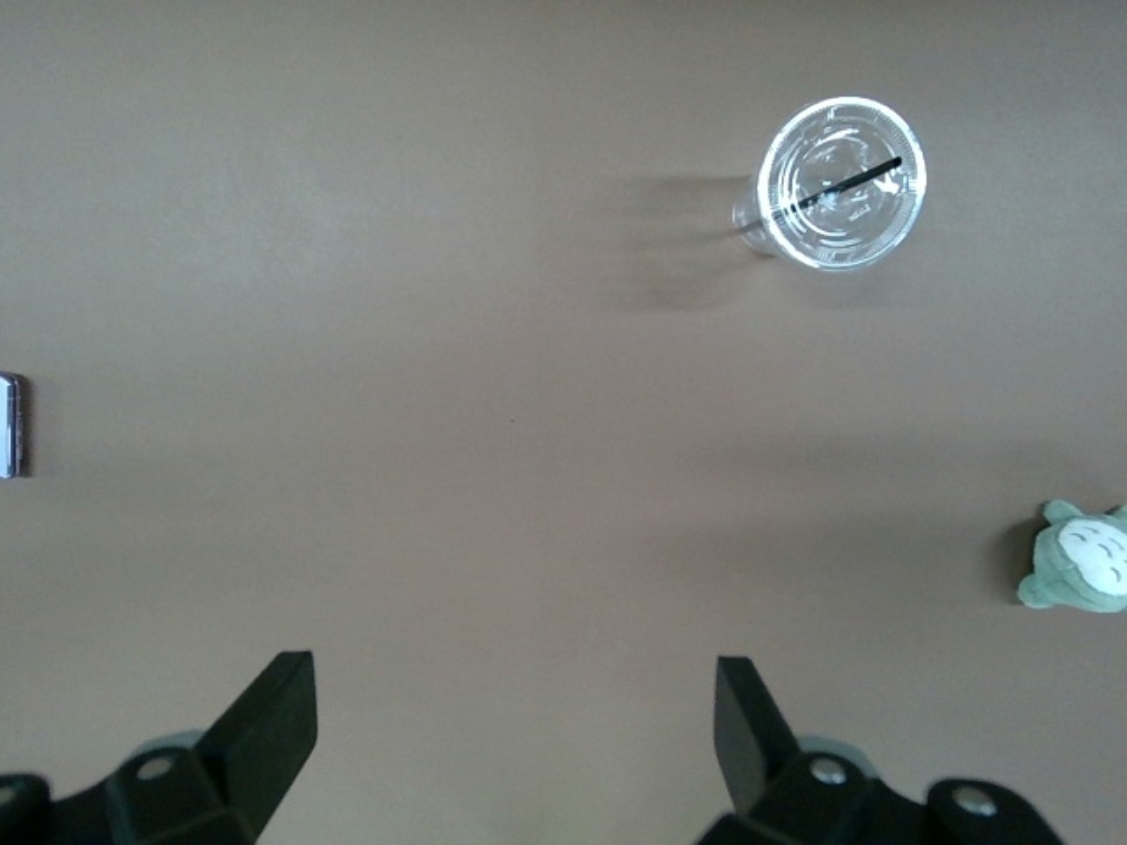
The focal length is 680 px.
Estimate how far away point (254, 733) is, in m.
0.120
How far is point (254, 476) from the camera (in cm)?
57.2
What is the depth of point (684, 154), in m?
0.526
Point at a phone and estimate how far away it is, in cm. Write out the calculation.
Location: (9, 382)
Endpoints: (11, 374), (11, 477)
Size in the image = 477 - 374 = 103 px
True size ≈ 8.6 cm
Distance = focal length * true size / size in the image = 680 * 8.6 / 103 = 56.8 cm
